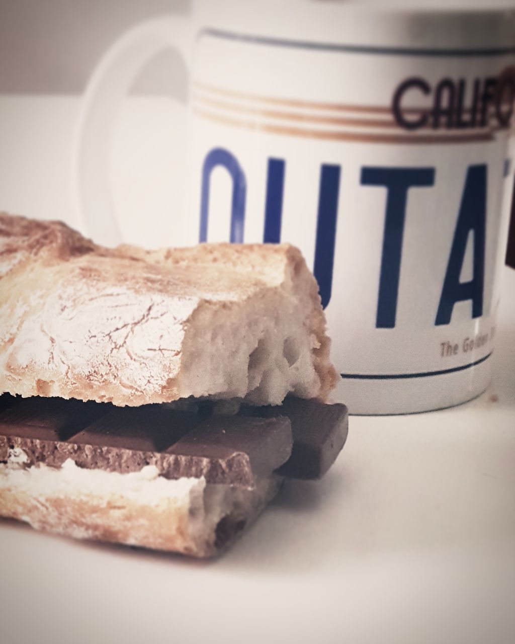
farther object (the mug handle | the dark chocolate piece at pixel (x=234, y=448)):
mug handle
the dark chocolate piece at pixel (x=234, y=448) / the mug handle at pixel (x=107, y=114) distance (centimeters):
12.1
